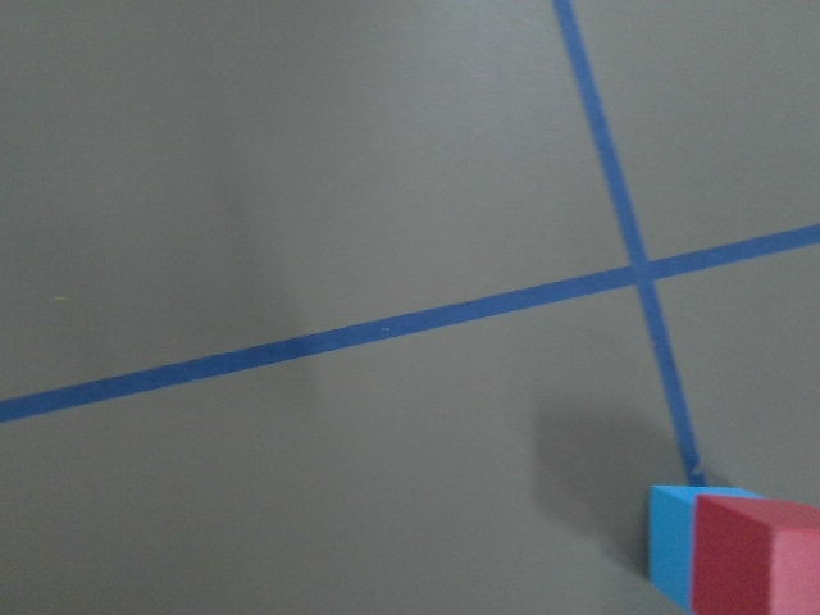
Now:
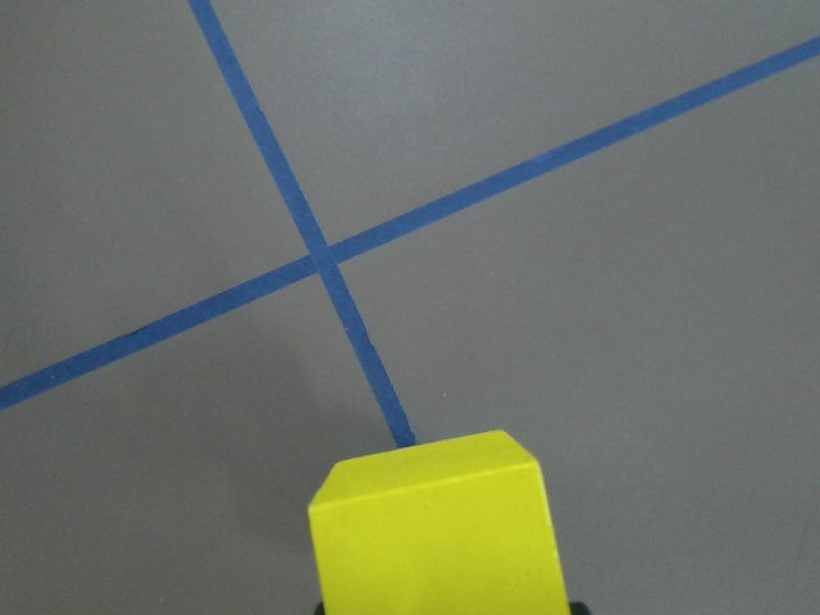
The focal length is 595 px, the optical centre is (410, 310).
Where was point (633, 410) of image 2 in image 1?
out of view
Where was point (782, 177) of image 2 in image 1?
out of view
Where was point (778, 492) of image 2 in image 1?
out of view
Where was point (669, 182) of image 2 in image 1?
out of view
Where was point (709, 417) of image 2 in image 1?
out of view
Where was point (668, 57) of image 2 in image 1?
out of view
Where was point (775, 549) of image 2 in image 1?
out of view
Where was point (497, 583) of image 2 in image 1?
out of view
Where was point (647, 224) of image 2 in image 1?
out of view
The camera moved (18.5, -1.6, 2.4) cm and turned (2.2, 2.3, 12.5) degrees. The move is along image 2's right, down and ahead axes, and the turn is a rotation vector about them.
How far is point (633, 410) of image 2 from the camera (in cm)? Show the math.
Same point in image 1: out of view, so can't triangulate
Estimated depth ≈ 30.2 cm
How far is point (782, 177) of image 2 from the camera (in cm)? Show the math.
Same point in image 1: out of view, so can't triangulate
Estimated depth ≈ 32.6 cm
